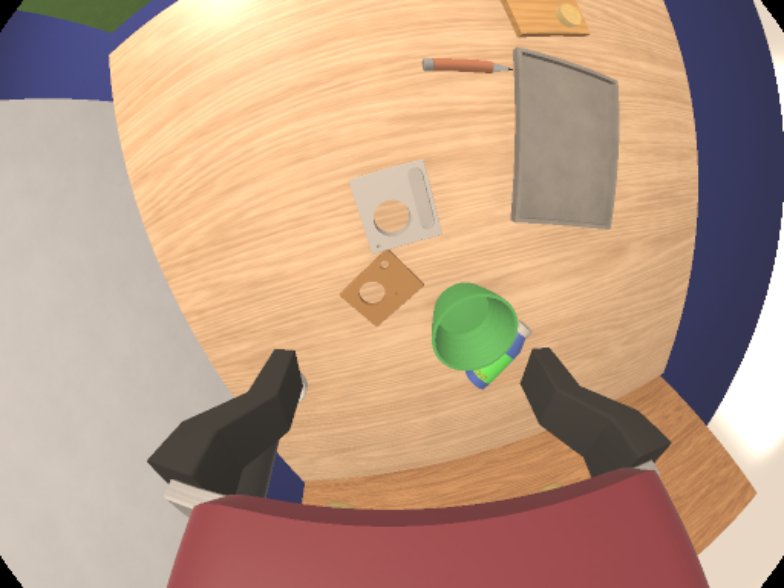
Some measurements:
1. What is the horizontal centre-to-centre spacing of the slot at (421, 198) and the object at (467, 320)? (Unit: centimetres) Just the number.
18.4
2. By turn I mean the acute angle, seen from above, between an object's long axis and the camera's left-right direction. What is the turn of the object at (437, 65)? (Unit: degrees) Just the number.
5
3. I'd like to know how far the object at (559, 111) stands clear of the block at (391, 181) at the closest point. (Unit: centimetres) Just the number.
10.8
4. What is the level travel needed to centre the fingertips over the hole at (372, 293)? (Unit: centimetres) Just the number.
11.2
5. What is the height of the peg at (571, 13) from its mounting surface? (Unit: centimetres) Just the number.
1.5
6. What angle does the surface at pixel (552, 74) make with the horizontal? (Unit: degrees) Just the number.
0
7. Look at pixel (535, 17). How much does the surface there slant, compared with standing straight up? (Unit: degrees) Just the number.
90
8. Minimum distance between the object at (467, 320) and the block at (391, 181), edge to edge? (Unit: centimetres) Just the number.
7.8
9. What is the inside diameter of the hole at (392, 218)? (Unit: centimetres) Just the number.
4.7
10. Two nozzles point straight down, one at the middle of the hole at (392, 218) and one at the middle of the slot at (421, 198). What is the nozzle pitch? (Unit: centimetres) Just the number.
4.4
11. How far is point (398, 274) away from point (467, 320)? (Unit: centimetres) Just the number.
13.6
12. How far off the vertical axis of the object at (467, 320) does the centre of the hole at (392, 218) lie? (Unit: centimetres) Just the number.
18.1
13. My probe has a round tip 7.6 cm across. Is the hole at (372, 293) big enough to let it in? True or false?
False.
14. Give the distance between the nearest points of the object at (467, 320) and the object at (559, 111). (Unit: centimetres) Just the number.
10.2
